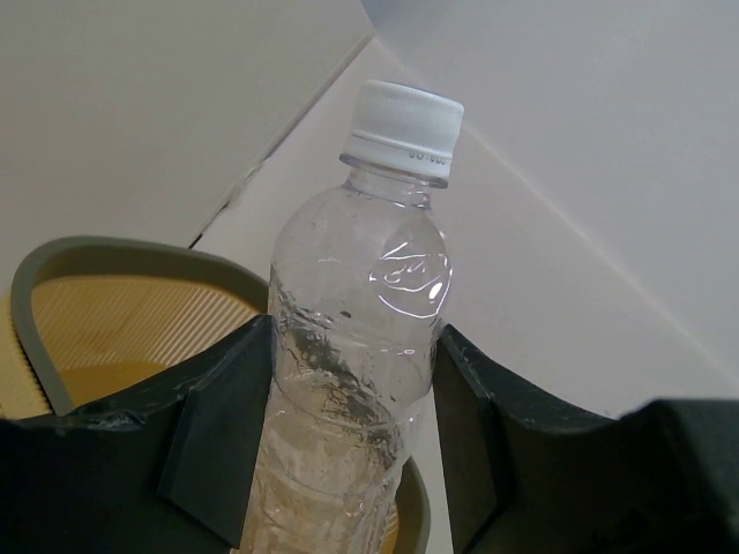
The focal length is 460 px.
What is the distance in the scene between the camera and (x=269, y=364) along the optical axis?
0.142m

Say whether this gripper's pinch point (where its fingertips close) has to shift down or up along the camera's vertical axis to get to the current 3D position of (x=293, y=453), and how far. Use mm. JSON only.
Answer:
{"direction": "down", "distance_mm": 37}

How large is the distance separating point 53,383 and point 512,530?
172mm

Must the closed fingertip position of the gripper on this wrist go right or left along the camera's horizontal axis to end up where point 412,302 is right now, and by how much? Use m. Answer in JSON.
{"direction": "right", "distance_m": 0.019}

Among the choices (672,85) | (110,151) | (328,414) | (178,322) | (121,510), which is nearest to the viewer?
(121,510)

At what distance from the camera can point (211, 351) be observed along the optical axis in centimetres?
11.2

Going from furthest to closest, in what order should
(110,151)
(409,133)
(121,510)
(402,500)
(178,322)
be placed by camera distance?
(110,151) → (178,322) → (402,500) → (409,133) → (121,510)

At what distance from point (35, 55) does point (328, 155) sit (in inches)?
12.81

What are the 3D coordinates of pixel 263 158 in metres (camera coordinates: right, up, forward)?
(-0.140, 0.162, 0.599)

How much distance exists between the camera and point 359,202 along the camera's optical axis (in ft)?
0.428

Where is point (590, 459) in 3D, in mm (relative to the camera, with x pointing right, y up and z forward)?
(23, -18, 46)

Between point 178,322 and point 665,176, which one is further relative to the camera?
point 665,176

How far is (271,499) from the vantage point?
0.483 ft

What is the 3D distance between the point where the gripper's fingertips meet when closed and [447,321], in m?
0.407

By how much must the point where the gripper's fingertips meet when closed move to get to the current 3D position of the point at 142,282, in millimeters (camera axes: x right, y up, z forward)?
(-146, 16, 154)

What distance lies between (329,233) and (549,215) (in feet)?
1.433

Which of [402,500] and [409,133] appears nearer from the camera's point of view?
[409,133]

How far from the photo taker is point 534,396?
86mm

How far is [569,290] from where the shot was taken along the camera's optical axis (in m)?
0.504

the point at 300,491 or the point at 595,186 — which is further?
the point at 595,186

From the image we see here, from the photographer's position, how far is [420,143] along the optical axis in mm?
118

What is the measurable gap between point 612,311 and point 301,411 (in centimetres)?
45.6

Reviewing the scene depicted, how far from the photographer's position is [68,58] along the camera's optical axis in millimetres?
323

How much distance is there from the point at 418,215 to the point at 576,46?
478 mm

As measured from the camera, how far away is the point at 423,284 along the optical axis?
0.133 m

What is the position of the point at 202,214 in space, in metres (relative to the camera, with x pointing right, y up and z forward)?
(-0.220, 0.089, 0.598)

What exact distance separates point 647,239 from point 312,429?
18.65 inches
